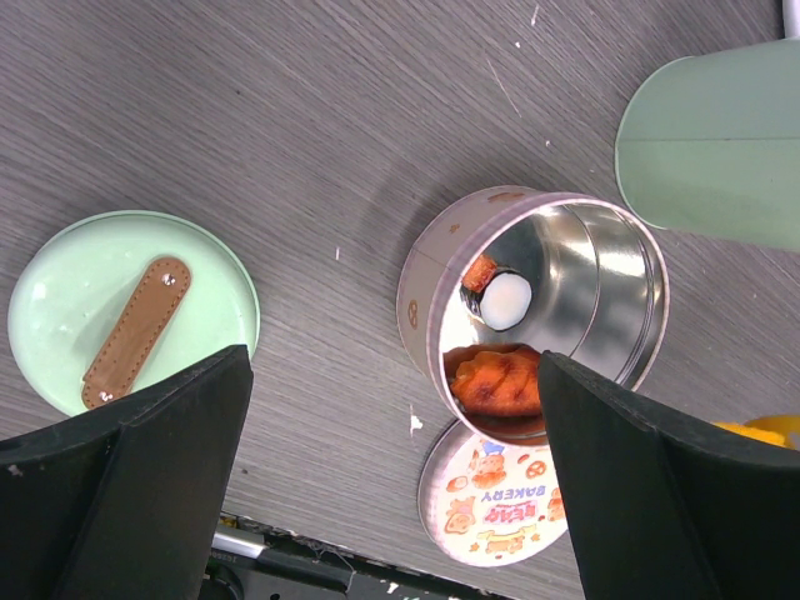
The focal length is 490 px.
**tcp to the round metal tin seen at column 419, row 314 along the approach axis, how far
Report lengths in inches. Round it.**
3 in.

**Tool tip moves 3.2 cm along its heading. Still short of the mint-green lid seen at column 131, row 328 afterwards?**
Yes.

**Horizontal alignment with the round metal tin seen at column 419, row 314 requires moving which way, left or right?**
Right.

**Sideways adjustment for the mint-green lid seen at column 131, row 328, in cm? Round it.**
Left 12 cm.

